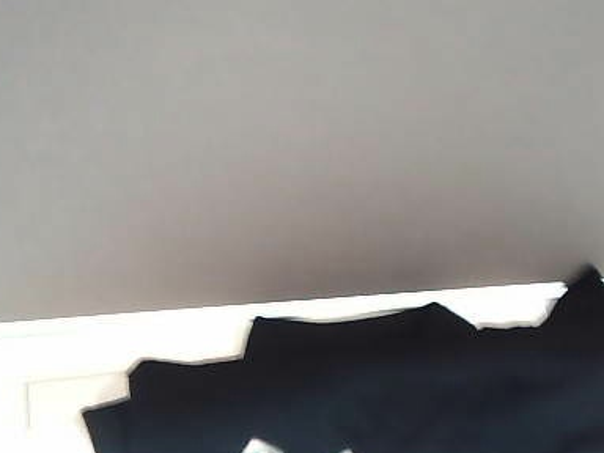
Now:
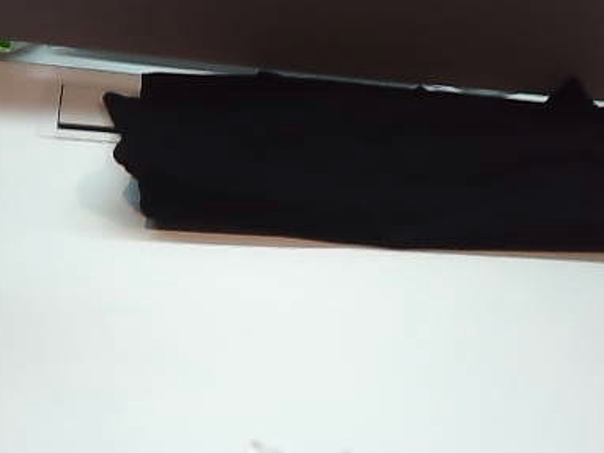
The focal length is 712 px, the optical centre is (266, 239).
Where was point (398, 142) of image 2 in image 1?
[433, 442]
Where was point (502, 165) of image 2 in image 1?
out of view
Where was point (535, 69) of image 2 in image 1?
[556, 272]
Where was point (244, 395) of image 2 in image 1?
out of view
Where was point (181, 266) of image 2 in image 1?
out of view
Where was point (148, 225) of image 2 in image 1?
out of view
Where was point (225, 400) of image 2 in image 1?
out of view
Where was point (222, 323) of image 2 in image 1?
out of view
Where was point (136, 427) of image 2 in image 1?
out of view
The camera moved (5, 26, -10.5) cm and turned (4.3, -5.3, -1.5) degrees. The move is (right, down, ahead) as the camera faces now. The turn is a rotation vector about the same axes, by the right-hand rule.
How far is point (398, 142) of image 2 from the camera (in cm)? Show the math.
Same point in image 1: (433, 442)
Lens distortion: small
With the camera's turn undone = (433, 442) rotated by (-4.3, 5.3, 1.5) degrees = (503, 513)
Parallax in y = 513 - 142 = 371 px
Pixels from centre = 513 - 239 = 274 px
Depth = (focal length * move down - pixels from centre * move ahead) / parallax = (712 * 26 - 274 * (-10.5)) / 371 = (18512 - (-2877)) / 371 = 21389 / 371 = 57.7 cm
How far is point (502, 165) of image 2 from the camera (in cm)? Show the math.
Same point in image 1: out of view, so can't triangulate
Depth: about 57.0 cm
